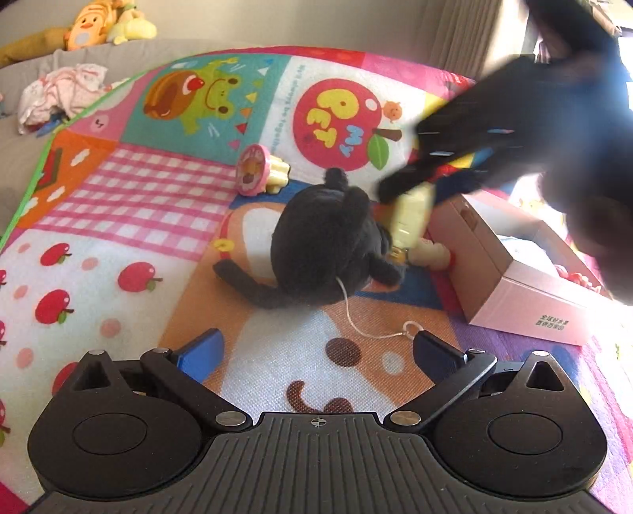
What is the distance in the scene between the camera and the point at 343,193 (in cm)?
18.6

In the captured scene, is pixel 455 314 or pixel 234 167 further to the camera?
pixel 234 167

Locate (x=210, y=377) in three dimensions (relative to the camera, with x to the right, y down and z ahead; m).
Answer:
(-0.055, 0.060, 0.138)

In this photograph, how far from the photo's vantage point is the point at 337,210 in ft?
0.566

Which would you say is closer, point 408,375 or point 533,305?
point 408,375

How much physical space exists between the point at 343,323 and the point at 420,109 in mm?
336

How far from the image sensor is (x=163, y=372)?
0.079m

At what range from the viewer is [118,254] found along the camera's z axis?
188mm

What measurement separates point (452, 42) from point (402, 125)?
0.614m

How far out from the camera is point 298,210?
184 millimetres

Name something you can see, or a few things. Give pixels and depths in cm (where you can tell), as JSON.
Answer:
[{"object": "colourful play mat", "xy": [130, 205], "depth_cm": 24.4}, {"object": "yellow toy", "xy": [409, 215]}, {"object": "black plush toy", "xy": [320, 245], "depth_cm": 17.2}, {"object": "open pink box", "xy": [514, 276], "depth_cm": 19.1}]

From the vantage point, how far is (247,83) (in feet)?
1.122

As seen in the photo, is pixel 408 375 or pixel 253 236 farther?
pixel 253 236

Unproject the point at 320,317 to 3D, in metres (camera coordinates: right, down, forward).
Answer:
(0.002, 0.037, 0.194)

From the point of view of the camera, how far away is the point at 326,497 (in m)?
0.039

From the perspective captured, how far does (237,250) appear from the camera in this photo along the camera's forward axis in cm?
22.8

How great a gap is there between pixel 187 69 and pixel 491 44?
677 mm

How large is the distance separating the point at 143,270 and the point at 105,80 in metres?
1.100
